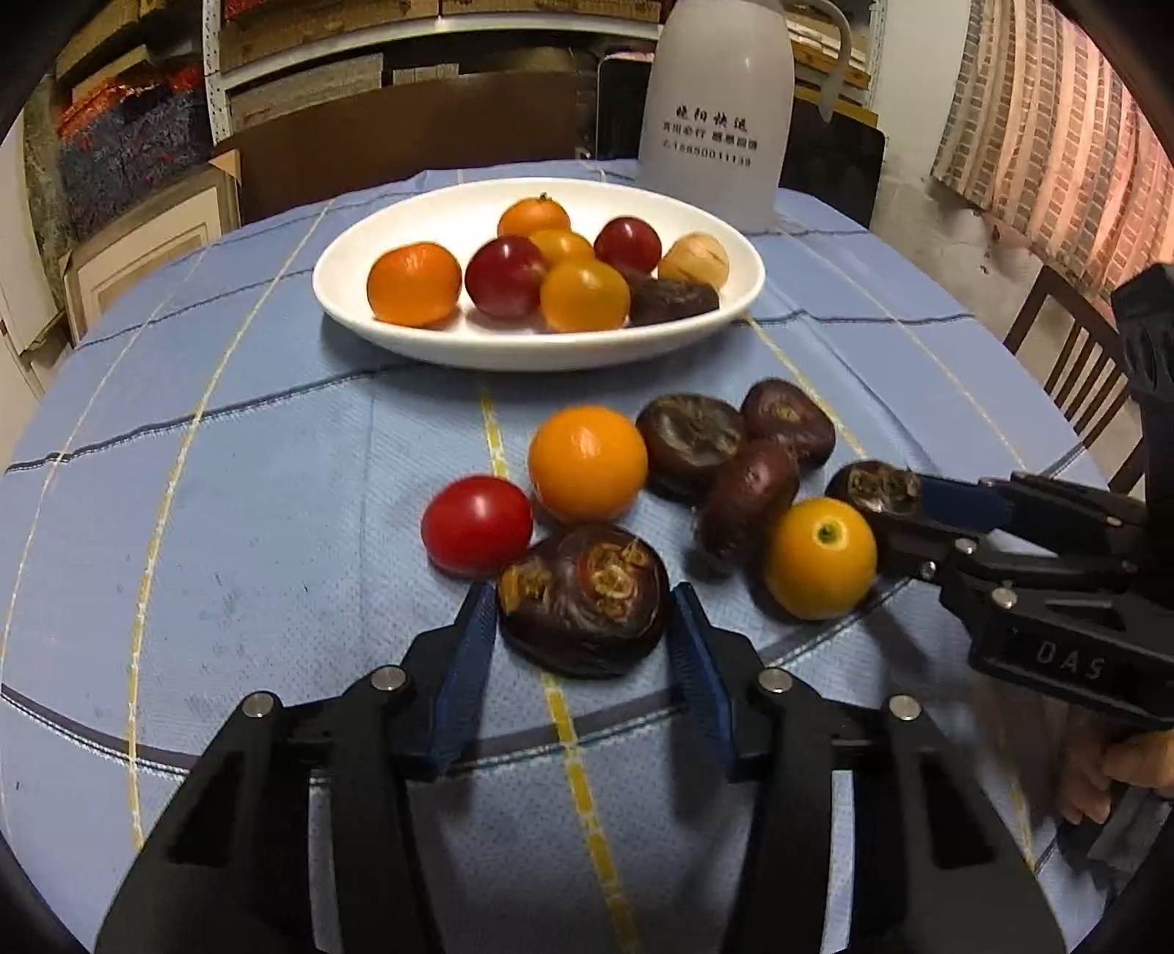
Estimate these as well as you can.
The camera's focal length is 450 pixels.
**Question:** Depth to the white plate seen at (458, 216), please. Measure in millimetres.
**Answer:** 289 millimetres

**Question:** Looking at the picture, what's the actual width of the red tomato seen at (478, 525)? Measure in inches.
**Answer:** 1.3 inches

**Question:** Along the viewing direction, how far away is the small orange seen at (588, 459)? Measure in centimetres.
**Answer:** 12.5 centimetres

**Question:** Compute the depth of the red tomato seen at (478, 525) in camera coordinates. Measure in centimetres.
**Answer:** 11.8 centimetres

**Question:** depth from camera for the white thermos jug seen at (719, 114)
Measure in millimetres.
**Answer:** 265 millimetres

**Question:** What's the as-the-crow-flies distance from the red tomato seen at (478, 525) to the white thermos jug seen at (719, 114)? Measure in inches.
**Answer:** 14.8 inches

